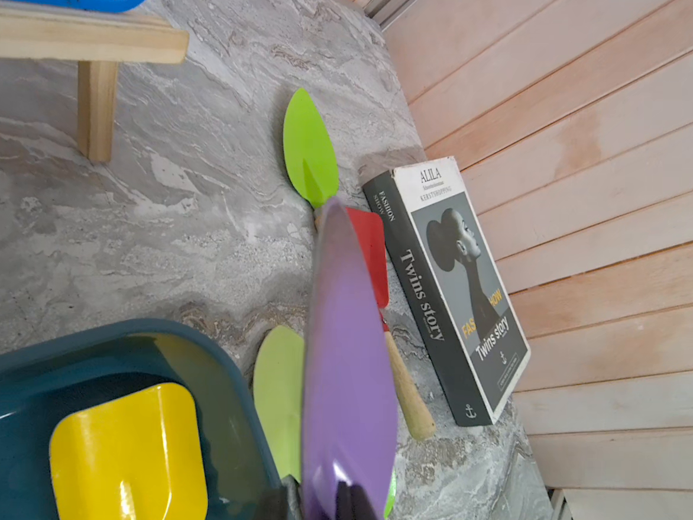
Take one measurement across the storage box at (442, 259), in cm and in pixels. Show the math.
Physical span ≈ 26.8 cm
Edges: (405, 166), (502, 409)
Apparent span = √((502 − 405)² + (409 − 166)²) = 262 px
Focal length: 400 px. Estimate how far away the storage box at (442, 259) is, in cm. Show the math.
Distance from the camera = focal length × physical span ÷ apparent span = 400 × 26.8 ÷ 262 = 40.9 cm
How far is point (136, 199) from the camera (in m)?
0.250
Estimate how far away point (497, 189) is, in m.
0.571
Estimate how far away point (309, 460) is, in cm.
8.8
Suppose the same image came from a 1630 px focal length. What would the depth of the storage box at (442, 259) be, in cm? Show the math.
Distance from the camera = focal length × physical span ÷ apparent span = 1630 × 26.8 ÷ 262 = 166.7 cm
